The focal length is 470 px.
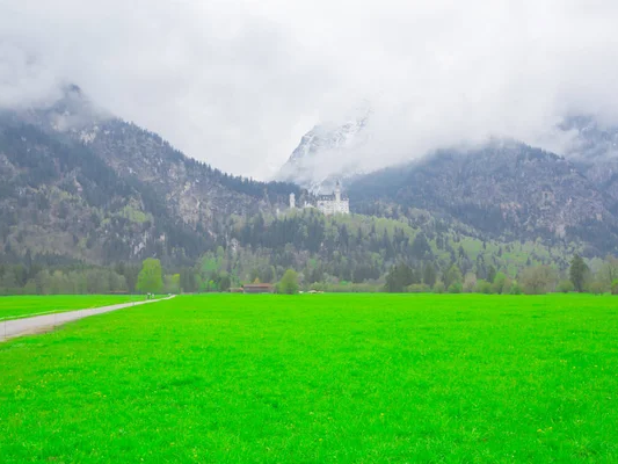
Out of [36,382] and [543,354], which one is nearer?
[36,382]

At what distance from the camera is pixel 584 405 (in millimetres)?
15731

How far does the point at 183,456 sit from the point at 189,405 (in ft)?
15.7

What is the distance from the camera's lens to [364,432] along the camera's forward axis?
1382 cm

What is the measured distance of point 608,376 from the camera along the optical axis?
63.4ft

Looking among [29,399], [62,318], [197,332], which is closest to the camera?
[29,399]

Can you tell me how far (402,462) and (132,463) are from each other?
683 centimetres

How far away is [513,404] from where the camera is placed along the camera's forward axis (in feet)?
52.6

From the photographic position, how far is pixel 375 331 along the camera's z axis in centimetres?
3807

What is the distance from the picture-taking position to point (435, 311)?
59517 mm

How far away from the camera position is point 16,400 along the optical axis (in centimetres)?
1793

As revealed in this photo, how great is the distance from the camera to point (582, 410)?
15.3 metres

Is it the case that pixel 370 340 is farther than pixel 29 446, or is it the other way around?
pixel 370 340

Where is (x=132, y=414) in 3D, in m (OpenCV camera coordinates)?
(-5.93, 6.16, 15.75)

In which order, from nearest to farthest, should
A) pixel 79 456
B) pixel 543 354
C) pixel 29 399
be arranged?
pixel 79 456, pixel 29 399, pixel 543 354

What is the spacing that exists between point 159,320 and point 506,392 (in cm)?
4328

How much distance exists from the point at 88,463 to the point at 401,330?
97.5ft

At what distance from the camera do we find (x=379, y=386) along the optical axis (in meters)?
18.8

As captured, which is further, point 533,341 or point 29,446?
point 533,341

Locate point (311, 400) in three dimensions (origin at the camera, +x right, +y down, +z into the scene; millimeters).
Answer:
(81, 6201, 17296)

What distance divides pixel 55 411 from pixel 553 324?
37.0m

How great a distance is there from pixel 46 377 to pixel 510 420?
20.0 meters

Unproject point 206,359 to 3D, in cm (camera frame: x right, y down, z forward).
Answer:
(-568, 708, 2613)
